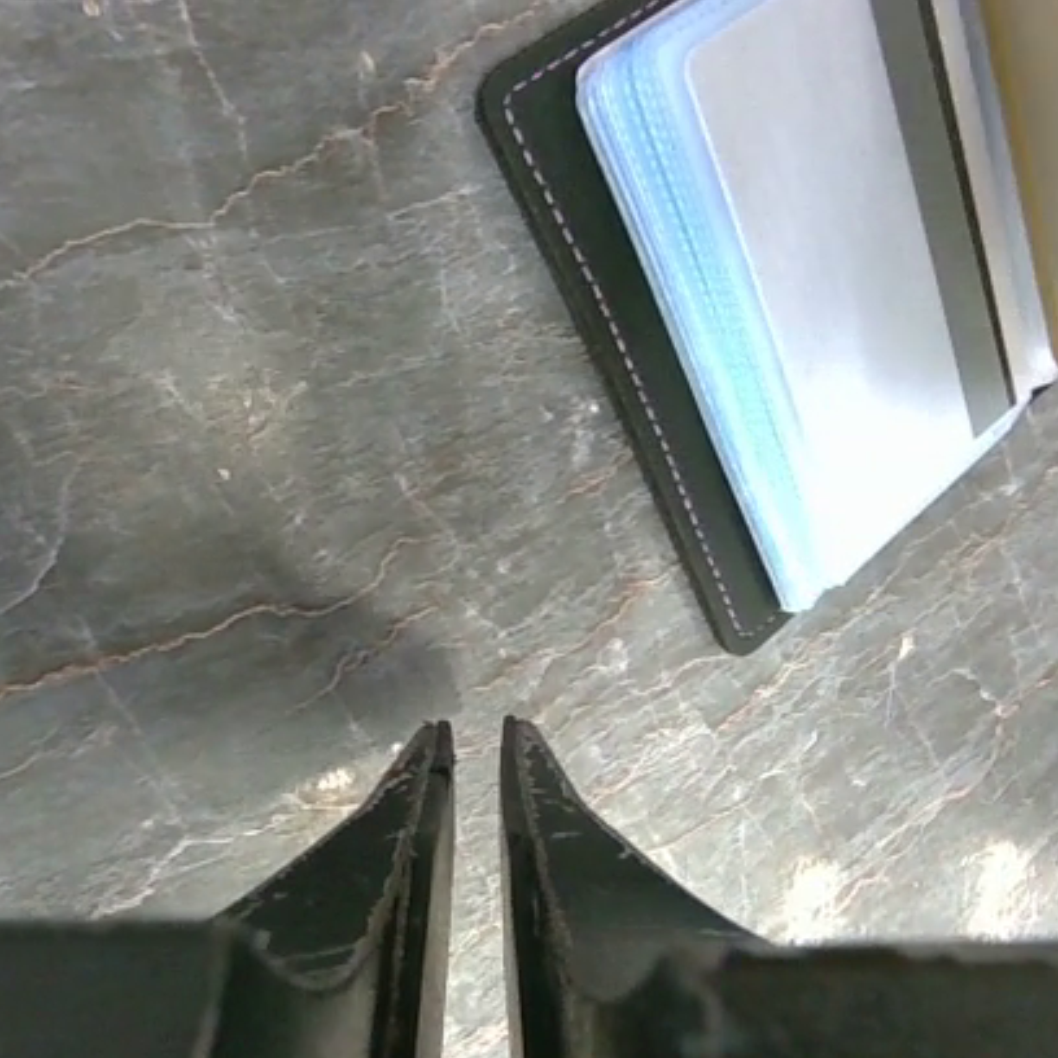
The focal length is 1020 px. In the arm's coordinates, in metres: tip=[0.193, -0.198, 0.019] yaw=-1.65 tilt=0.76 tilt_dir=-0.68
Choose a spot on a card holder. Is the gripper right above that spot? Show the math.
Card holder: at (527, 99)
Spot straight below the gripper: (438, 728)
Offset right in the image ≈ 0.012 m
Offset up in the image ≈ 0.090 m
Image right, in the arm's axes = (cos(yaw), sin(yaw)) = (cos(-1.65), sin(-1.65)) = (-0.079, -0.997)
Image up, in the arm's axes = (-sin(yaw), cos(yaw)) = (0.997, -0.079)
Move = offset right × image right + offset up × image up = 0.012 × (-0.079, -0.997) + 0.090 × (0.997, -0.079) = (0.089, -0.019) m
New position = tip + move = (0.193, -0.198) + (0.089, -0.019) = (0.282, -0.217) m
Distance to move = √(0.089² + (-0.019)²) = 0.091 m
Lined up (within 0.02 m)? 0.091 ≥ 0.02, so no
